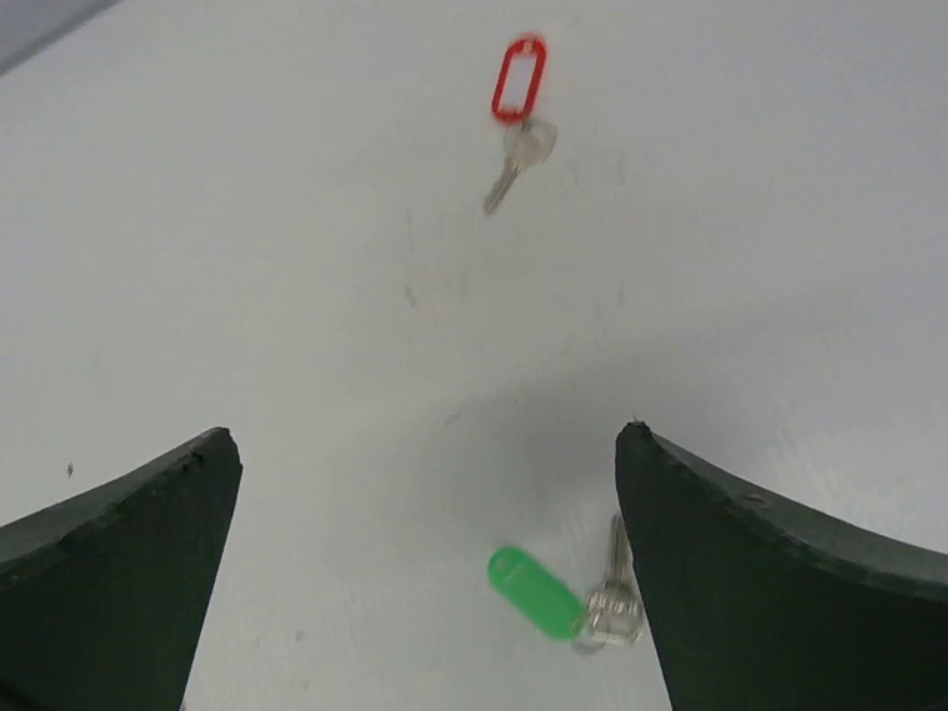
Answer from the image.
Operator: To get to the red tag, what vertical direction in the photo does the green-tagged key need to move in?
A) up
B) down
Robot: A)
Operator: Suppose the fingers open to 4 centimeters. Is the green-tagged key too wide to slip between them?
A) Yes
B) No
Robot: B)
